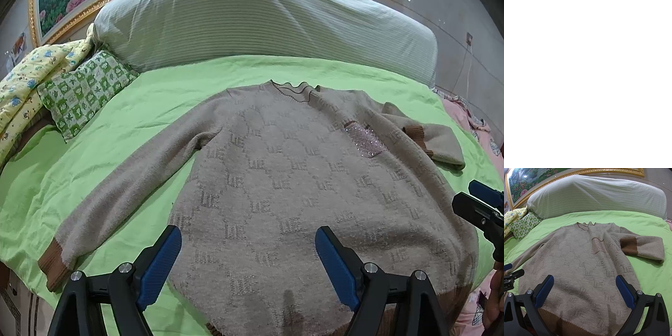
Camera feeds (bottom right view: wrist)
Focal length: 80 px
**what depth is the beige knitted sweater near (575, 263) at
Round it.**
It's about 10 inches away.

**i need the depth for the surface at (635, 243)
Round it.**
10 inches or so.

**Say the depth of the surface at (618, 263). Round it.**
Looks like 8 inches.

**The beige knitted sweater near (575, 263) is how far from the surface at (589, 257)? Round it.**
Around 2 inches.

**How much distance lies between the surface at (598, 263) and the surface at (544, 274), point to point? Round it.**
It comes to 7 inches.

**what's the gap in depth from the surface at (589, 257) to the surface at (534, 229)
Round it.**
12 inches farther.

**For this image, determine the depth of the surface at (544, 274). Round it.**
Depth: 9 inches.

